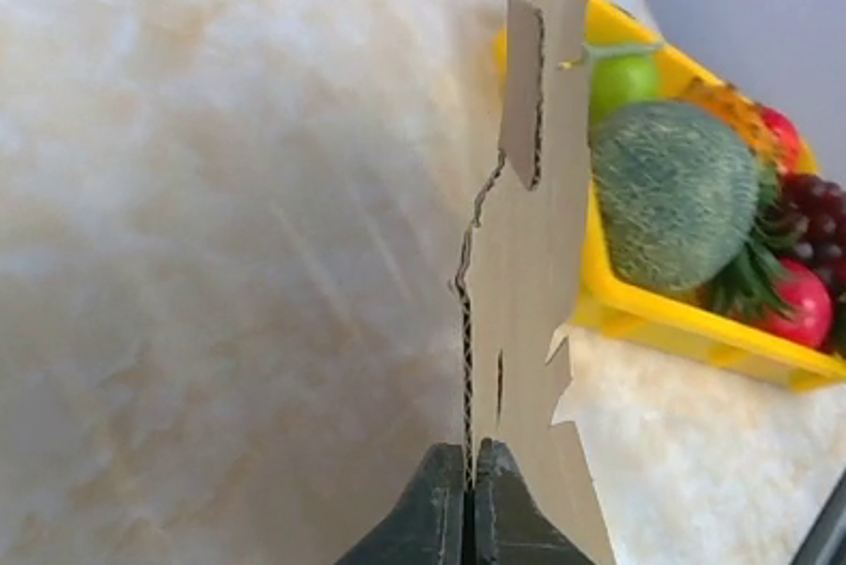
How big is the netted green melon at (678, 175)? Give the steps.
Real span ≈ 11.0 cm
Edges: (666, 101), (697, 286)
Span in pixels = sqrt((697 - 666)^2 + (286 - 101)^2) = 188 px
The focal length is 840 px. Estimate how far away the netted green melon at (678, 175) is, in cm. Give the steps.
Depth = focal length * real span / span in pixels = 840 * 11.0 / 188 = 49.1 cm
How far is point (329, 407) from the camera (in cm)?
38.2
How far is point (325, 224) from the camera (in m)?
0.421
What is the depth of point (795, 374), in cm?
66.7
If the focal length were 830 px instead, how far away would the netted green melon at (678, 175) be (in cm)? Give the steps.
Depth = focal length * real span / span in pixels = 830 * 11.0 / 188 = 48.6 cm
